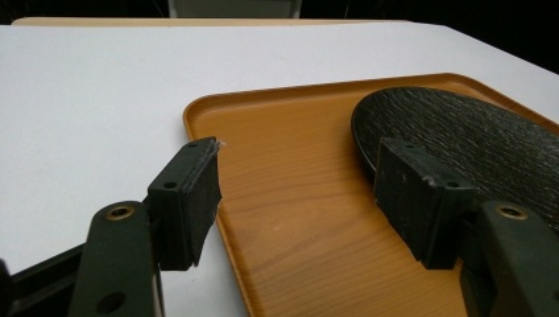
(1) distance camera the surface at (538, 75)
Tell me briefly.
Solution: 19.3 in from the camera.
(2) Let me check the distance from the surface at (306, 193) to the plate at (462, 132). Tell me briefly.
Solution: They're about 7.2 in apart.
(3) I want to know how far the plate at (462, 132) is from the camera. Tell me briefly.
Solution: Somewhere near 11.0 in.
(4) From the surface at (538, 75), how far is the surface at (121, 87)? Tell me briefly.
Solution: 25.2 in
